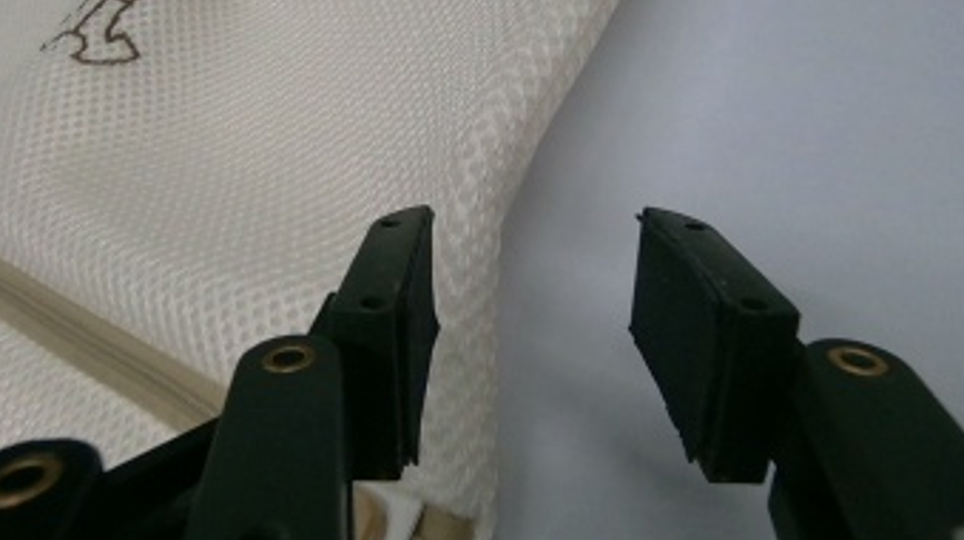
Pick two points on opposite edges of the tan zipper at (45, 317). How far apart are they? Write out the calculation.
True size ≈ 1.4 cm
Endpoints: (33, 340), (58, 295)
Size in pixels = sqrt((58 - 33)^2 + (340 - 295)^2) = 51 px
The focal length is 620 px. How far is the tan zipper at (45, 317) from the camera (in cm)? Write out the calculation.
Depth = focal length * true size / size in pixels = 620 * 1.4 / 51 = 17.0 cm
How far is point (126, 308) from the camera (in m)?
0.17
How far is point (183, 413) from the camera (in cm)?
15.3
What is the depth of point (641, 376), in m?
0.13
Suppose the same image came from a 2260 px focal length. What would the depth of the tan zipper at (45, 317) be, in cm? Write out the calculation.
Depth = focal length * true size / size in pixels = 2260 * 1.4 / 51 = 62.0 cm
